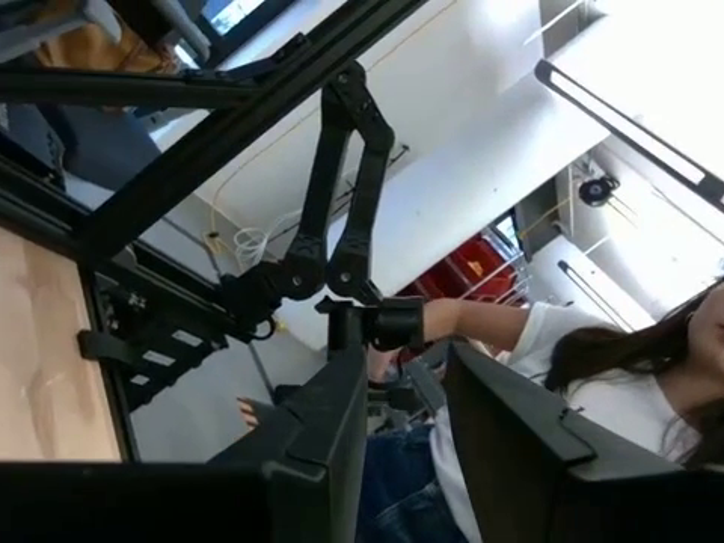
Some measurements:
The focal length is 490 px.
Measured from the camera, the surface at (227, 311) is 2.1ft away.
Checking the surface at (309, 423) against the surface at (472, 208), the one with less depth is the surface at (309, 423).
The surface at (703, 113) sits 7.4ft from the camera.
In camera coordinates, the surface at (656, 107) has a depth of 7.6ft.
